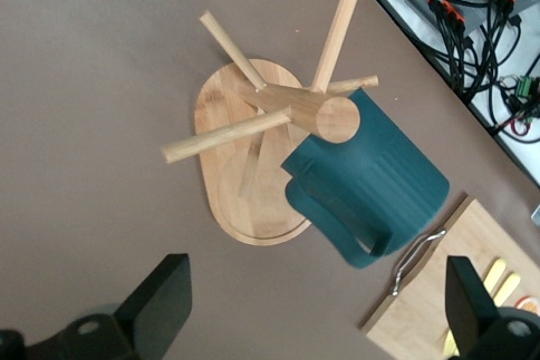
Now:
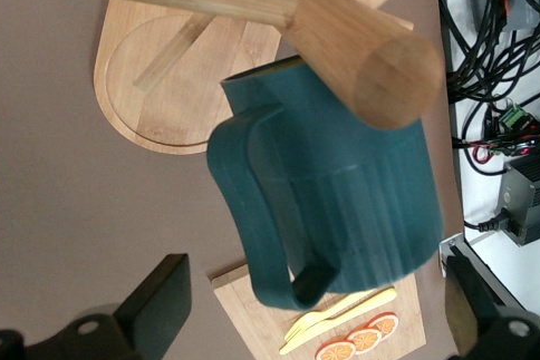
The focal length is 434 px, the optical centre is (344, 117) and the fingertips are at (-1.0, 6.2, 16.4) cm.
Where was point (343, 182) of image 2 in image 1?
[364, 181]
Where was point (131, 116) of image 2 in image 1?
[246, 227]
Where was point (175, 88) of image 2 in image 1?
[265, 195]
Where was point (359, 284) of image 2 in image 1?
[408, 237]
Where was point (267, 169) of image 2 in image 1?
[325, 197]
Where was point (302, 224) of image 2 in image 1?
[358, 218]
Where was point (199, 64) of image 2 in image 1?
[272, 171]
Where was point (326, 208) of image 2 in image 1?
[364, 201]
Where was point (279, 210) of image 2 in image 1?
[343, 217]
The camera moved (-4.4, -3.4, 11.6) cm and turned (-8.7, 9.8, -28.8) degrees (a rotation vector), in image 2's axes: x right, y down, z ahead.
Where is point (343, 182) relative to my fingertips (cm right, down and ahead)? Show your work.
Match in image 1: (364, 181)
Lens distortion: small
Corrected for the turn = (364, 181) rotated by (8.7, -9.8, 28.8) degrees = (275, 101)
Parallax in y = 101 - 182 = -81 px
Pixels from centre = 101 - 117 = -16 px
Depth = (focal length * move down - pixels from centre * move ahead) / parallax = (434 * (-3.4) - (-16) * 11.6) / (-81) = (-1475.6 - (-185.6)) / (-81) = -1290 / (-81) = 15.9 cm
Right of the camera = (x - centre x) * depth / focal length = (343 - 344) * 15.9 / 434 = 0.0 cm
Down from the camera = (y - centre y) * depth / focal length = (182 - 117) * 15.9 / 434 = 2.4 cm
From the fingertips = (right, down, depth) - fingertips = (0.0, 2.4, 15.9) - (-1.0, 6.2, 16.4) = (1.0, -3.8, -0.5) cm
Between the fingers? no
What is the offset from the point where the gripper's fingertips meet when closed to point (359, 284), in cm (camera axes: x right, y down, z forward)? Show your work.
Match in image 1: (408, 237)
Lens distortion: small
Corrected for the turn = (408, 237) rotated by (8.7, -9.8, 28.8) degrees = (288, 168)
Parallax in y = 168 - 284 = -116 px
Pixels from centre = 168 - 117 = 51 px
Depth = (focal length * move down - pixels from centre * move ahead) / parallax = (434 * (-3.4) - 51 * 11.6) / (-116) = (-1475.6 - 591.6) / (-116) = -2067.2 / (-116) = 17.8 cm
Right of the camera = (x - centre x) * depth / focal length = (359 - 344) * 17.8 / 434 = 0.6 cm
Down from the camera = (y - centre y) * depth / focal length = (284 - 117) * 17.8 / 434 = 6.8 cm
From the fingertips = (right, down, depth) - fingertips = (0.6, 6.8, 17.8) - (-1.0, 6.2, 16.4) = (1.6, 0.6, 1.4) cm
Between the fingers? maybe
